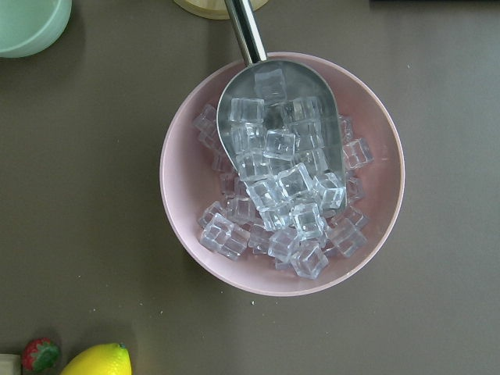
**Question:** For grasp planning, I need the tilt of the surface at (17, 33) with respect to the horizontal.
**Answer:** Approx. 9 degrees

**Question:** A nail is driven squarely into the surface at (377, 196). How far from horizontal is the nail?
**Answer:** Approx. 12 degrees

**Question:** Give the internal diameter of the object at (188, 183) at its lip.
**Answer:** Approx. 19.0cm

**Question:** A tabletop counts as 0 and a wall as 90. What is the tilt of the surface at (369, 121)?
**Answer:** Approx. 79 degrees

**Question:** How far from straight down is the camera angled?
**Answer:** Approx. 3 degrees

